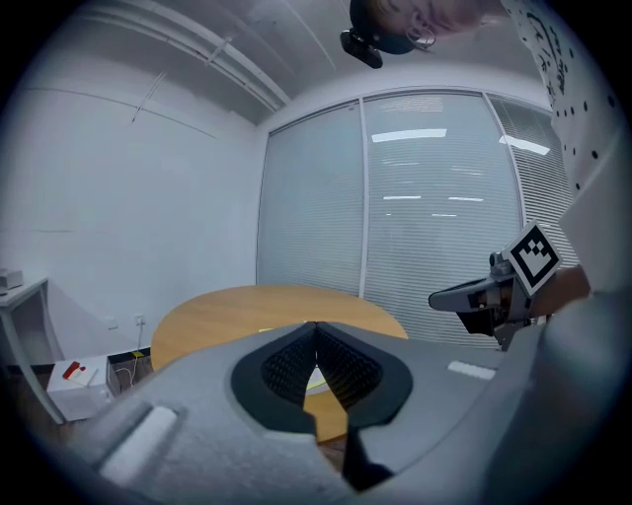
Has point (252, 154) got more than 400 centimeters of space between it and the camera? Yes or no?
no
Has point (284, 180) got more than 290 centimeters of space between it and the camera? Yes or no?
no
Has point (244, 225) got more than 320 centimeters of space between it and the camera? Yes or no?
no
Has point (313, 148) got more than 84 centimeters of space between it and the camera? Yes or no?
yes
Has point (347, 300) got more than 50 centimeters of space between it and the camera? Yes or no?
yes
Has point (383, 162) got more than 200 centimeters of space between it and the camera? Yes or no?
no
